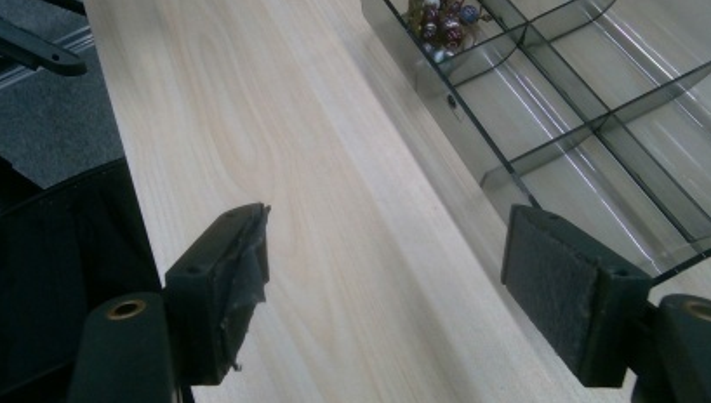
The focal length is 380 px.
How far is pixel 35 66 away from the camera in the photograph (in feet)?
0.615

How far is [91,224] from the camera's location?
291 mm

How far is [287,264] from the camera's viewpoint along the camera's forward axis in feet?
0.580

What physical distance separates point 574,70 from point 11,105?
132.8cm

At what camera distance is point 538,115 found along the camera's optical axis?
7.41 inches

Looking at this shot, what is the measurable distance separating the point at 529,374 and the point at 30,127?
126.4cm

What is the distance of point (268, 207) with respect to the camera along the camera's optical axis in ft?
0.601

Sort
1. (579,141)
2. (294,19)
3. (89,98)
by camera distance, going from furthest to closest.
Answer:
(89,98) → (294,19) → (579,141)

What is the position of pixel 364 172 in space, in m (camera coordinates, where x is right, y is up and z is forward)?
(0.004, 0.014, 0.189)

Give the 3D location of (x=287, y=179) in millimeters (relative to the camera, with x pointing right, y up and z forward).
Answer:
(-34, 11, 192)

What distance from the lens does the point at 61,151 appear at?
0.946 metres

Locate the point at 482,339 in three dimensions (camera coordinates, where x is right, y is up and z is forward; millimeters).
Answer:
(53, -58, 158)

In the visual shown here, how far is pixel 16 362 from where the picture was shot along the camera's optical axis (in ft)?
0.808

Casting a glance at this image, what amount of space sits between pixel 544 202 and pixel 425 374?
9.3 cm

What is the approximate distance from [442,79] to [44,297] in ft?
0.992

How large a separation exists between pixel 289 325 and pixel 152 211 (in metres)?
0.095

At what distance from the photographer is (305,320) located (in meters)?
0.167

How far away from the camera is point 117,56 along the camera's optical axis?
0.767ft

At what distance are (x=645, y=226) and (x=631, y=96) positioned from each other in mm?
67

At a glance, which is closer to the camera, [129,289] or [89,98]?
[129,289]

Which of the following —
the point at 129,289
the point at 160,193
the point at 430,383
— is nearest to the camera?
the point at 430,383

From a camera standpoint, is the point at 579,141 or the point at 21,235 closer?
the point at 579,141

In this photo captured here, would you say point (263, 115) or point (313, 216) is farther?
point (263, 115)
